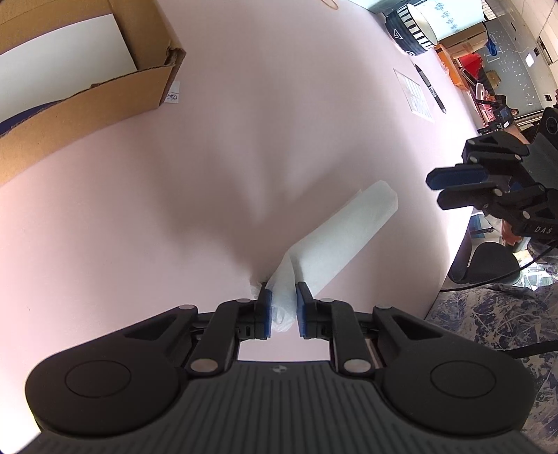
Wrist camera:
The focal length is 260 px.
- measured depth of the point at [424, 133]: 37.6 centimeters
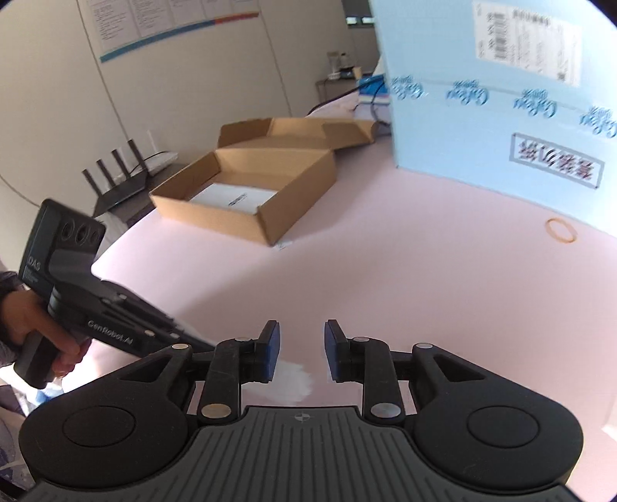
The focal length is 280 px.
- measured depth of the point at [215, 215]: 35.1 centimeters
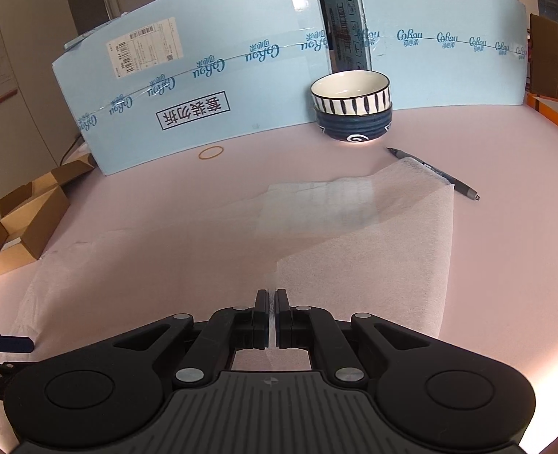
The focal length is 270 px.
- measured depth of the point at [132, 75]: 35.5 centimeters
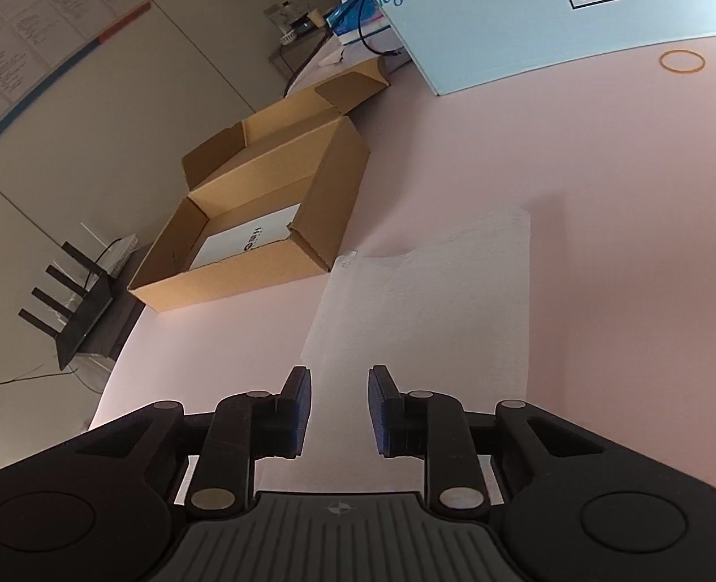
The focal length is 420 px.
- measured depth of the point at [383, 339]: 26.2 centimeters
